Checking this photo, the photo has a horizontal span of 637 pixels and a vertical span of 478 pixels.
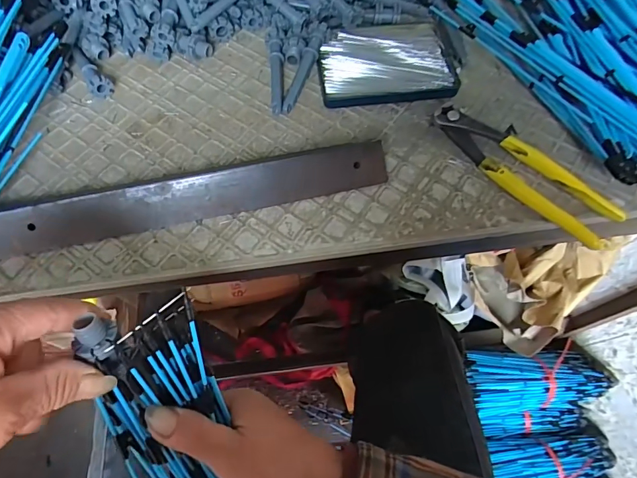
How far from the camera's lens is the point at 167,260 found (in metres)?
0.309

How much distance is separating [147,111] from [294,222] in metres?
0.180

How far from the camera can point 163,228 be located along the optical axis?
12.60 inches

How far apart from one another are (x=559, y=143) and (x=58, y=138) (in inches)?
17.63

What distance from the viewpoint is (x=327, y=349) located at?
94.3 cm

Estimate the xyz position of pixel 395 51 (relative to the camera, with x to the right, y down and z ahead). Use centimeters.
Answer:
(7.6, -18.7, 41.5)

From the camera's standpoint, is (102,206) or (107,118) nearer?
(102,206)

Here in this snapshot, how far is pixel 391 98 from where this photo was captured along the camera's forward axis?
0.391 meters

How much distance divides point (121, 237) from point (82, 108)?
14.7 cm

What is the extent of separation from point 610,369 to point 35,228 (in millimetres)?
1033

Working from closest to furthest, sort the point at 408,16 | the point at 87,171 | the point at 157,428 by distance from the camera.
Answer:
the point at 157,428, the point at 87,171, the point at 408,16

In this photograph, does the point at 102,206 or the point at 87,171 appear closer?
the point at 102,206

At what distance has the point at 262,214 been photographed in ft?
1.088

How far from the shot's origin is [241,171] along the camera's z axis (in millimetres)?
319

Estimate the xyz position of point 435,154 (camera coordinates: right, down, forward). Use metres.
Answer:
(0.101, -0.074, 0.365)

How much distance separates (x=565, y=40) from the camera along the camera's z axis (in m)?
0.396

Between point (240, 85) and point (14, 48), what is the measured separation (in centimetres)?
19.0

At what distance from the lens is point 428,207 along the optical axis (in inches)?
13.46

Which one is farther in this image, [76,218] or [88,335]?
[76,218]

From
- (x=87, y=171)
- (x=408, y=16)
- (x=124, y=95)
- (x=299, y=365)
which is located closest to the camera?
(x=87, y=171)

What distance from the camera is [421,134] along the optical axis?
1.233 ft

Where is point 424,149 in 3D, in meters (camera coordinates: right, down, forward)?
(0.092, -0.079, 0.368)

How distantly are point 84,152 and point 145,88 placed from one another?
0.287ft
